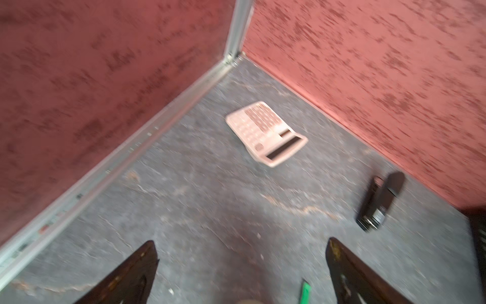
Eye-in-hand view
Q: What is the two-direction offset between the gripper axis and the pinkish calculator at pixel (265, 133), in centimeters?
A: Right 5.0cm, down 4.4cm.
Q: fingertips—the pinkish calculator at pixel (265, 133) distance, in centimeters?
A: 28.1cm.
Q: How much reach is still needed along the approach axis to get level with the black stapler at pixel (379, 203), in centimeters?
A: 20.3cm.
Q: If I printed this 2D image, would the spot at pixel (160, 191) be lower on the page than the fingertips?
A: No.
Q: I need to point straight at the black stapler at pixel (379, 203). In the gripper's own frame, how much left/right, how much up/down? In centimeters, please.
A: Right 28.2cm, down 15.9cm.
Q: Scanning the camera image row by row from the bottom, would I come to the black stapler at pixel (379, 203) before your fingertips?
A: No.
